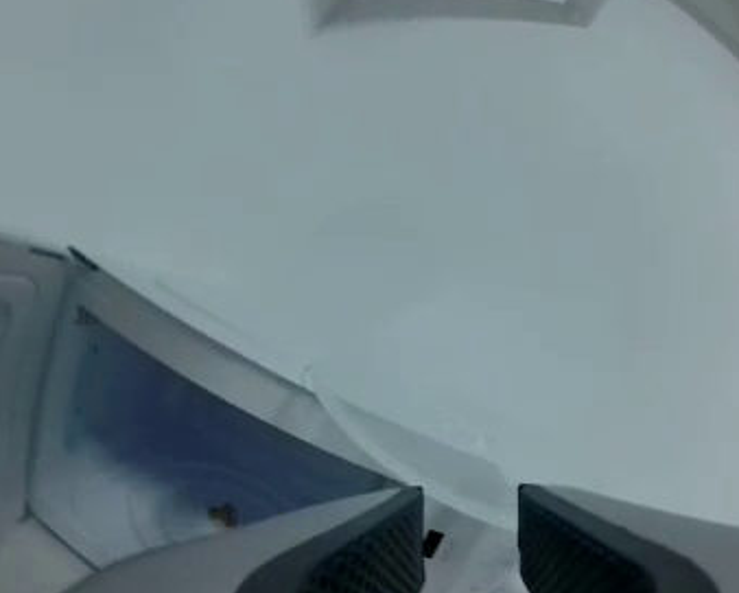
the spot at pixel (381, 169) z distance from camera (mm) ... 576
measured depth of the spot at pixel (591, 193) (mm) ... 521
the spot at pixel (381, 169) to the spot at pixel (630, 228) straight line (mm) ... 484
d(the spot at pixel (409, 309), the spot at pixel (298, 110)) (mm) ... 432
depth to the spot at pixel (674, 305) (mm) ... 448
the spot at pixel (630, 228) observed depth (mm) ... 496
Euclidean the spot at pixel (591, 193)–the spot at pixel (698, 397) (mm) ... 467
